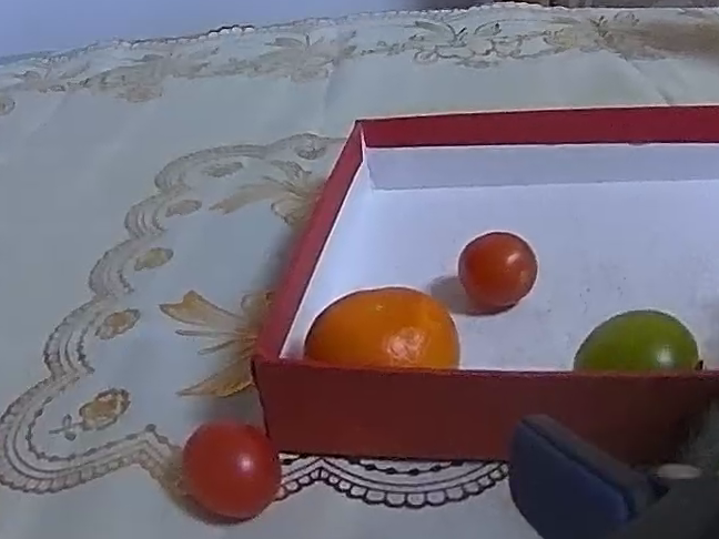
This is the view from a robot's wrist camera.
(1) How wide does the hand have to open to take the red tomato at x=230, y=464? (Unit: cm) Answer in JSON.
Solution: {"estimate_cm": 2.6}
